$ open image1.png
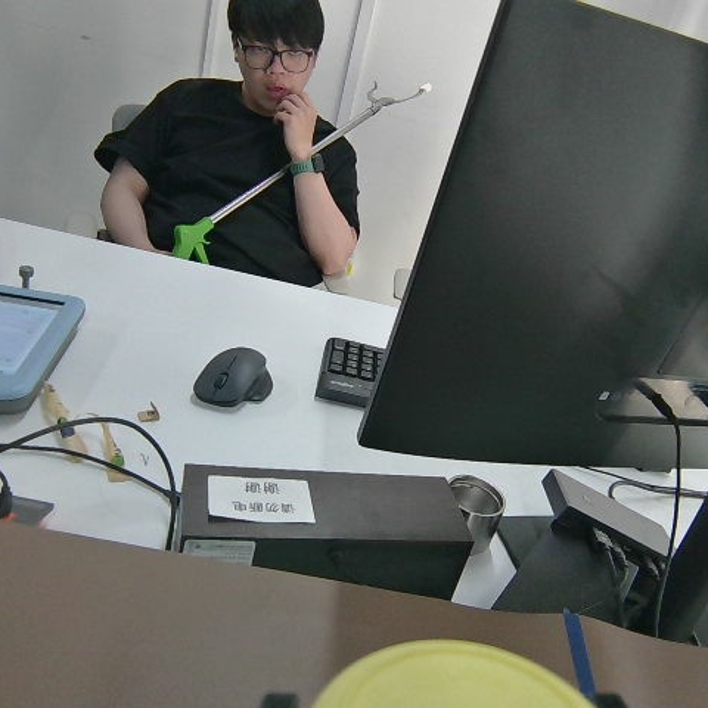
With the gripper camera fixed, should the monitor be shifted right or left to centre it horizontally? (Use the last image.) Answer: left
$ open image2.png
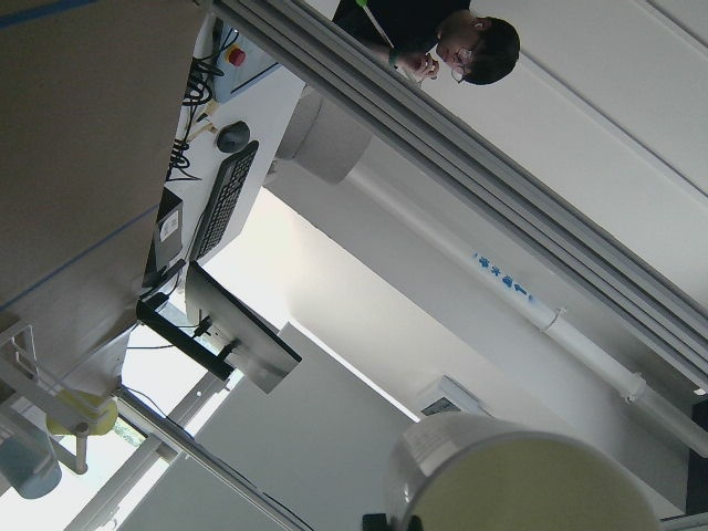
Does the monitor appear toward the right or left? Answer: left
